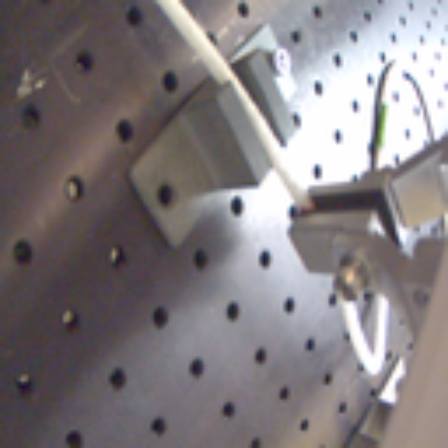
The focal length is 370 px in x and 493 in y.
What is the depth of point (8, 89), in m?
0.105
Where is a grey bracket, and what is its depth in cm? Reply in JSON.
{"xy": [211, 145], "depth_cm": 13.7}
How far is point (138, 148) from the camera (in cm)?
13.4
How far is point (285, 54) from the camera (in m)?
0.163
